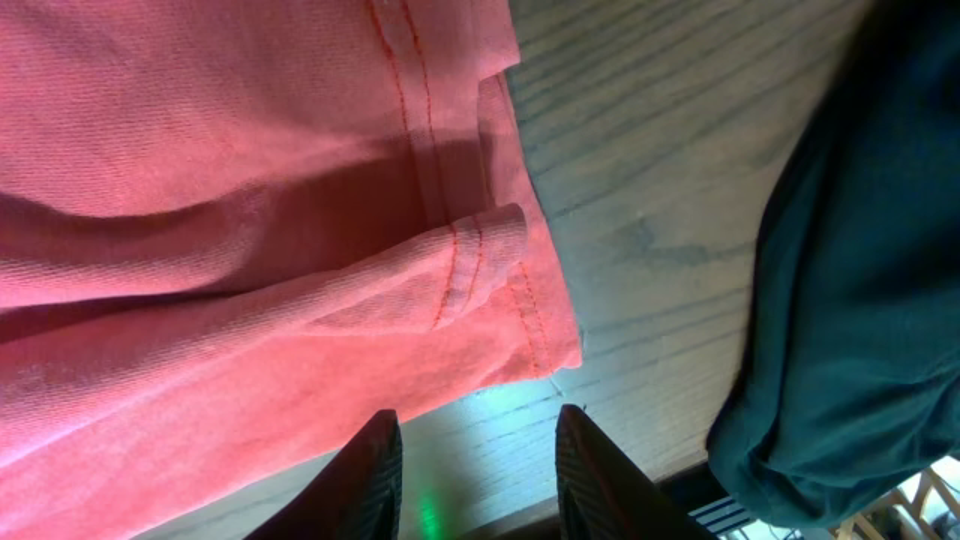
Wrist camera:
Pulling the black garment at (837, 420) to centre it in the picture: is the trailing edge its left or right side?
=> Right.
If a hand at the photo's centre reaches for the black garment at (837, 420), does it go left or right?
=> Right.
